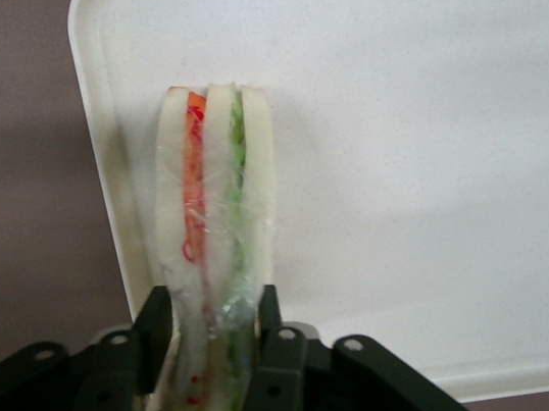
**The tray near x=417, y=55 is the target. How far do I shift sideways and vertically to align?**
right 0.090 metres; up 0.106 metres

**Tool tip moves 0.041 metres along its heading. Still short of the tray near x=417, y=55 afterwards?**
yes

